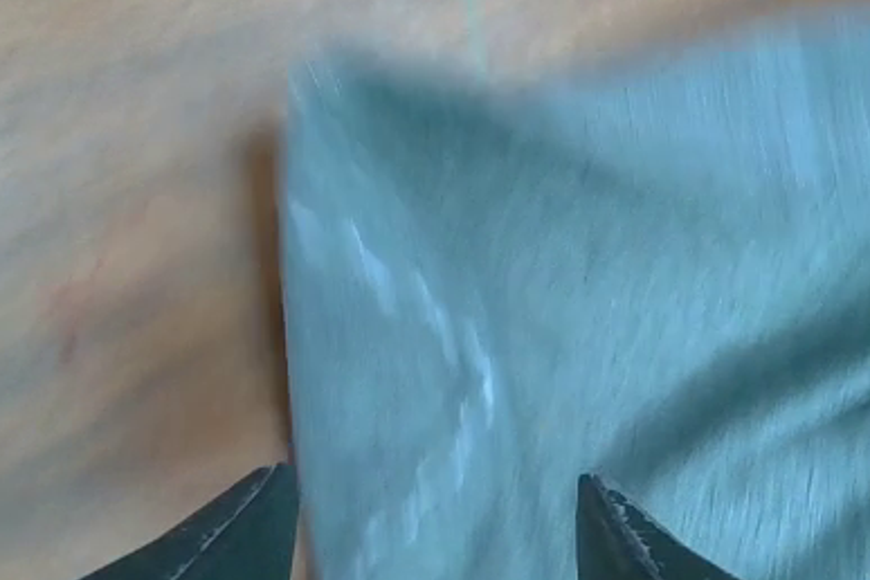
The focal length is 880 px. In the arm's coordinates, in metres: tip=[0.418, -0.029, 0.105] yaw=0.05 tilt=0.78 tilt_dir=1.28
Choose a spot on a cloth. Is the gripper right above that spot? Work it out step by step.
Cloth: at (830, 282)
Going straight down, the gripper lands at: (342, 401)
Offset right in the picture ≈ 0.161 m
Offset up in the picture ≈ 0.030 m
Picture right, in the arm's axes = (cos(yaw), sin(yaw)) = (cos(0.05), sin(0.05)) = (0.999, 0.050)
Picture up, in the arm's axes = (-sin(yaw), cos(yaw)) = (-0.050, 0.999)
Move = offset right × picture right + offset up × picture up = 0.161 × (0.999, 0.050) + 0.030 × (-0.050, 0.999) = (0.159, 0.038) m
New position = tip + move = (0.418, -0.029) + (0.159, 0.038) = (0.577, 0.009) m
Length of the move = √(0.159² + 0.038²) = 0.163 m
Lined up (within 0.02 m)? 0.163 ≥ 0.02, so no
